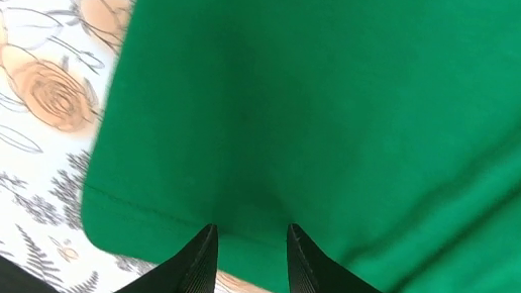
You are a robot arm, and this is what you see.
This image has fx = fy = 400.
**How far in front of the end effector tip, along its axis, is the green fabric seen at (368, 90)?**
0.013 m

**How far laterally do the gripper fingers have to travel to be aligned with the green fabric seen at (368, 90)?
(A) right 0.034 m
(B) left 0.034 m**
(A)

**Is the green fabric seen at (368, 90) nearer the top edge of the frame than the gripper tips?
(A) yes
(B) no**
(A)

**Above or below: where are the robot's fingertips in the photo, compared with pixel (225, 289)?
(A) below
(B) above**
(B)

